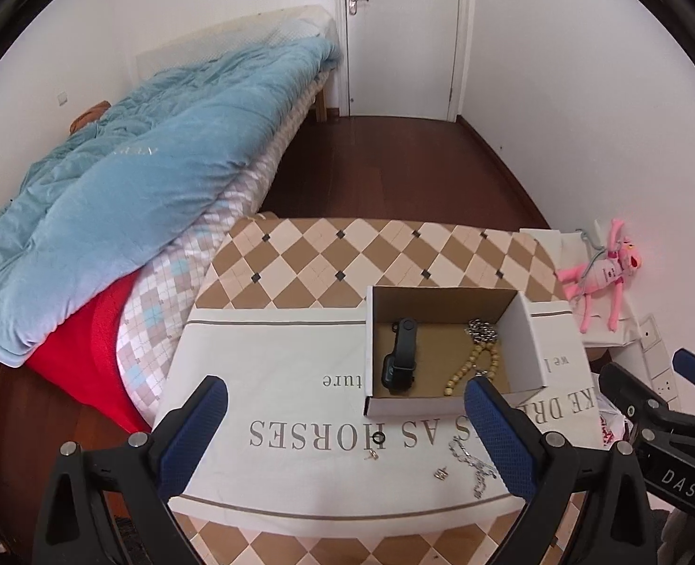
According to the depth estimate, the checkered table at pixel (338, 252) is 43.1 cm from the camera.
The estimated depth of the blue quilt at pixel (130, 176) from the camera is 32.6 cm.
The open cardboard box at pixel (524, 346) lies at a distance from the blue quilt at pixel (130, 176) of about 57.4 cm.
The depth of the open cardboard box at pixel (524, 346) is 27.0 cm.
